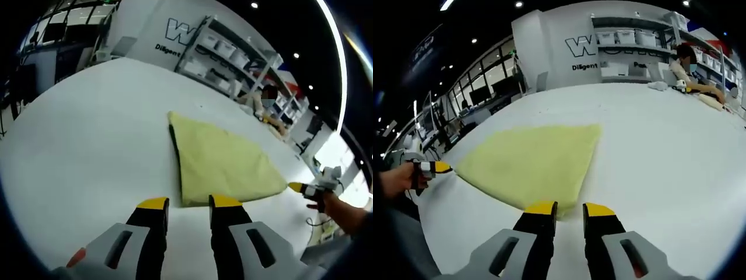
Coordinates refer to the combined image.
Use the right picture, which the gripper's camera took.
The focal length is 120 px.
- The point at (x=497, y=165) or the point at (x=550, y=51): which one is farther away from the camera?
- The point at (x=550, y=51).
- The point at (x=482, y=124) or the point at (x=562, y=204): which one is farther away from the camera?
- The point at (x=482, y=124).
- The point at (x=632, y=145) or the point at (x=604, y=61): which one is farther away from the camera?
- The point at (x=604, y=61).
